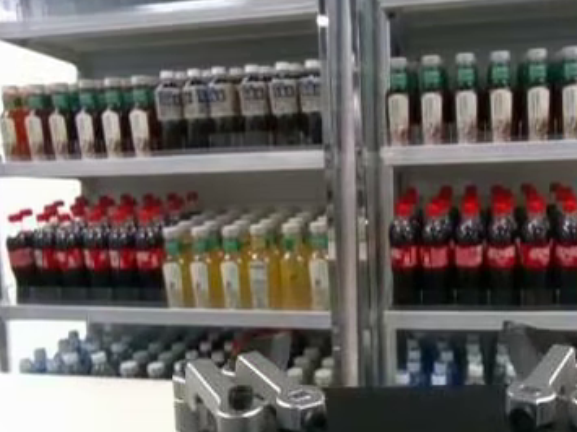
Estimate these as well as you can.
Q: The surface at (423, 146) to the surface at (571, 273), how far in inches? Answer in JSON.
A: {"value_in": 16.4}
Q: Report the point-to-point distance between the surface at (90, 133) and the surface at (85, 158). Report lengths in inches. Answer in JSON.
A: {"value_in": 2.5}
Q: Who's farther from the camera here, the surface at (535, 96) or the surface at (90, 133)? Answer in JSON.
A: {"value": "surface at (90, 133)"}
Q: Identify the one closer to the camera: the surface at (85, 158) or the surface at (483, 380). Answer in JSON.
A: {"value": "surface at (483, 380)"}
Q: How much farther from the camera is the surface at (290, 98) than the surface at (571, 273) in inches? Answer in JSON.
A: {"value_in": 8.0}
